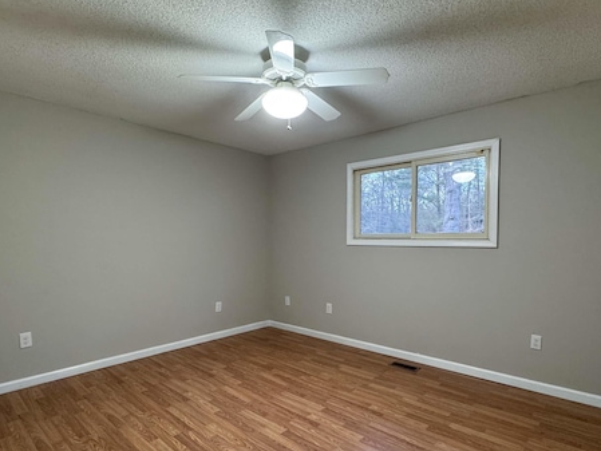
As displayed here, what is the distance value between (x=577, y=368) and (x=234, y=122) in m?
3.53

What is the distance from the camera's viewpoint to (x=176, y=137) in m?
3.76

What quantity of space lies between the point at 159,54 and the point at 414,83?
1740 millimetres

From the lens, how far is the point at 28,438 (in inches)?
76.5

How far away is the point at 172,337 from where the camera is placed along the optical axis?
361 cm

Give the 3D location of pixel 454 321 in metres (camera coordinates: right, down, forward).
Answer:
(1.42, 0.90, 3.05)

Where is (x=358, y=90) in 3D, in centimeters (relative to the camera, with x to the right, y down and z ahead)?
(44, -101, 265)

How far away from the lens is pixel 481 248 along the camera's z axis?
294 cm

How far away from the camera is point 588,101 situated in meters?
2.52

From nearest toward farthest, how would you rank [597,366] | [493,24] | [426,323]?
[493,24]
[597,366]
[426,323]

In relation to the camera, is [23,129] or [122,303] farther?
[122,303]

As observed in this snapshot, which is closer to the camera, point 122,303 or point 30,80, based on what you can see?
point 30,80

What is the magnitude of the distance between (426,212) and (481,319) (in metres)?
1.11

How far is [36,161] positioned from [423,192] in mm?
3449

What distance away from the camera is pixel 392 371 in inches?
119

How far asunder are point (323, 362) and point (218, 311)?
151 centimetres

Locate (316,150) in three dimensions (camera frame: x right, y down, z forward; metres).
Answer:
(0.19, -0.90, 4.21)

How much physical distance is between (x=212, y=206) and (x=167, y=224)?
0.60 m

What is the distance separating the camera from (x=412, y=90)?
267 centimetres

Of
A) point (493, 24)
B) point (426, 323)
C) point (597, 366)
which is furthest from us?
point (426, 323)

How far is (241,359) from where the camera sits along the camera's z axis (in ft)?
10.9

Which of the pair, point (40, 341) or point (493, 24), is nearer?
point (493, 24)

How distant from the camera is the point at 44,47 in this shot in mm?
2072
